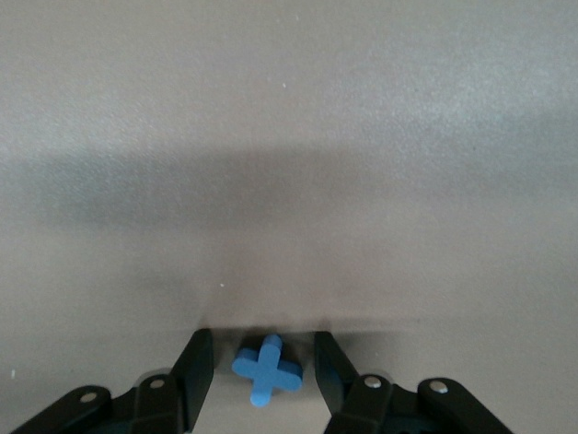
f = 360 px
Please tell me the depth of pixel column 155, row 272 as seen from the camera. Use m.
I'd say 0.149m.
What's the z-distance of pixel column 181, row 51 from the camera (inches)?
5.3in.
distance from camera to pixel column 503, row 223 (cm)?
It's about 13.7cm away.
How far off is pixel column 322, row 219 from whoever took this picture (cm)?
Depth: 14.1cm.
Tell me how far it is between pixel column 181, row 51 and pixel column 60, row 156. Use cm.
Estimated: 6.5cm.
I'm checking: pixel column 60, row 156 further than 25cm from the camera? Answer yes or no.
no
